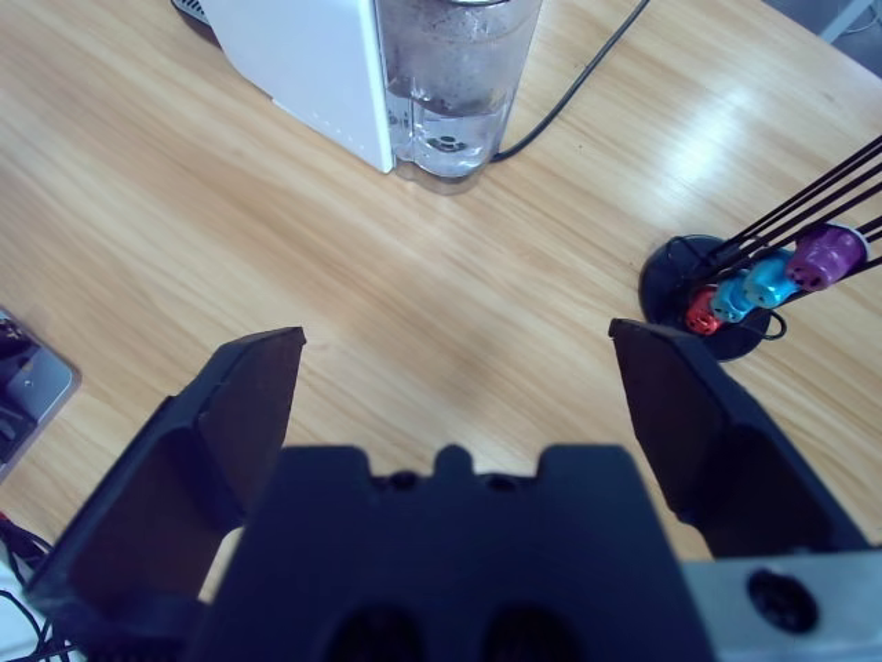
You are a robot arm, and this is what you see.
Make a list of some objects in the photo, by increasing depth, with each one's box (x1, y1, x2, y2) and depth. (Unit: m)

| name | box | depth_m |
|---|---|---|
| purple coffee capsule | [787, 223, 868, 291] | 0.209 |
| white coffee machine | [200, 0, 542, 185] | 0.252 |
| black capsule holder | [638, 137, 882, 361] | 0.340 |

